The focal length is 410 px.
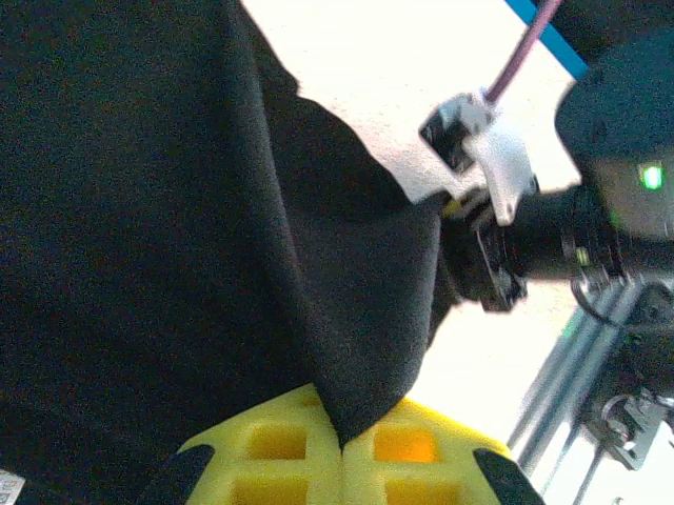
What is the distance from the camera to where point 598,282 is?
0.217m

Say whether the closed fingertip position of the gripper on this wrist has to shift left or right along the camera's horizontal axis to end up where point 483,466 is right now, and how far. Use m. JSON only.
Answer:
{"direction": "right", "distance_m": 0.020}

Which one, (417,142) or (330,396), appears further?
(417,142)

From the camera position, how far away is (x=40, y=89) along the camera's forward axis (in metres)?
0.211

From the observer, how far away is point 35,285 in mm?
181

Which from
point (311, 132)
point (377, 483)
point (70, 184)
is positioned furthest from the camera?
point (311, 132)

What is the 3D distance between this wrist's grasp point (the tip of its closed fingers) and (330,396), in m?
0.017

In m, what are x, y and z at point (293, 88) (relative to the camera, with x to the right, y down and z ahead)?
(-0.038, -0.142, 0.356)

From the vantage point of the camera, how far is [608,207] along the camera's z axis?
168 mm

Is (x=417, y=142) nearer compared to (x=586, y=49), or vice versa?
(x=417, y=142)

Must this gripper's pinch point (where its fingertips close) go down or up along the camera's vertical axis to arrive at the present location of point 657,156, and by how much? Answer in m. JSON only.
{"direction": "up", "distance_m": 0.066}

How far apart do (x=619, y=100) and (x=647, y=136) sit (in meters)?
0.021

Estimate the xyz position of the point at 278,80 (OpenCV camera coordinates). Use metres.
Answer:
(-0.050, -0.147, 0.350)

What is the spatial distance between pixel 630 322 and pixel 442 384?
237mm

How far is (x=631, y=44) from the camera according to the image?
15.6 centimetres

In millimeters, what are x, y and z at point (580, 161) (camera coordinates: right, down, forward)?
(92, -34, 153)

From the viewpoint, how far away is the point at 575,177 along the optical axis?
1.492ft

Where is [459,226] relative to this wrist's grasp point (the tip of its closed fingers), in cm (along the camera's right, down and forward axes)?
(7.3, -5.0, 15.5)

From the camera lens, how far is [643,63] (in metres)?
0.148

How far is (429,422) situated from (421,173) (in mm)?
330

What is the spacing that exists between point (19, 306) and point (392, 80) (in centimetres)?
35.5

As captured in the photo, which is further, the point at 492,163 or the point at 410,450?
the point at 492,163

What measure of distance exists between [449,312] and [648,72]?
0.224m

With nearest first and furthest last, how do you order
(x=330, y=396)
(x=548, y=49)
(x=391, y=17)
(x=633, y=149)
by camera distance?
(x=330, y=396) < (x=633, y=149) < (x=391, y=17) < (x=548, y=49)

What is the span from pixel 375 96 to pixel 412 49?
87mm

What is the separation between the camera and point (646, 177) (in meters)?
0.141

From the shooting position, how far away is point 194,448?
0.208ft
